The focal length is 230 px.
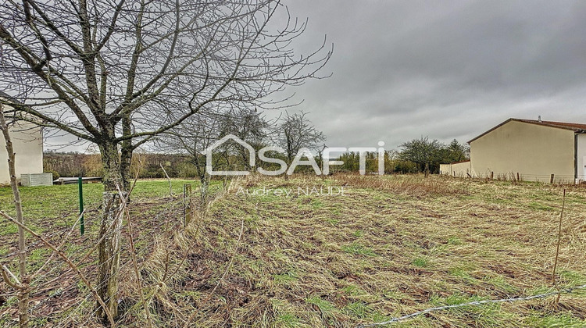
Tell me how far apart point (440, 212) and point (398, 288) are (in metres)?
3.89

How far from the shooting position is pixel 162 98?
6.75 ft

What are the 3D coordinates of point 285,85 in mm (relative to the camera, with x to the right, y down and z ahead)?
(-71, -747, 2172)

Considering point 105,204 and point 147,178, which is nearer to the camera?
point 105,204

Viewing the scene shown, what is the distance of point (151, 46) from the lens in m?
1.93

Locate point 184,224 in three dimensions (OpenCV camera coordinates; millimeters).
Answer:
(-1826, 1015, 3828)

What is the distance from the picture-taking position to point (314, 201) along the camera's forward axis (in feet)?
20.8

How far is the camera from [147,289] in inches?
88.0

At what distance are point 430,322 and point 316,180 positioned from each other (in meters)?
8.26

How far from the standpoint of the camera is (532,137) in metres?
13.9

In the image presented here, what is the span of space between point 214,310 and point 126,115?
74.8 inches

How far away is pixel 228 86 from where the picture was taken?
2.19 metres

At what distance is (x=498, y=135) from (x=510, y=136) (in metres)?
0.96

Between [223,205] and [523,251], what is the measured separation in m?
5.62

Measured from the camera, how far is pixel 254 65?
2.09 meters

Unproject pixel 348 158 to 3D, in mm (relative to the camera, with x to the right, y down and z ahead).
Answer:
(4425, -464, 18094)

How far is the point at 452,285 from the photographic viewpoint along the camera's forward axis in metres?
2.40

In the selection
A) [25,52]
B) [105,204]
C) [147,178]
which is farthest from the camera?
[147,178]

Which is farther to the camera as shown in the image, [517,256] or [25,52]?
[517,256]

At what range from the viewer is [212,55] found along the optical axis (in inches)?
75.8

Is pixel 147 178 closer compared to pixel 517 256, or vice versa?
pixel 517 256

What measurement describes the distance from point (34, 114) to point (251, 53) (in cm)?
160

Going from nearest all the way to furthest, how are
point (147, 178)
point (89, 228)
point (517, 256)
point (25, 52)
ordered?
point (25, 52), point (517, 256), point (89, 228), point (147, 178)
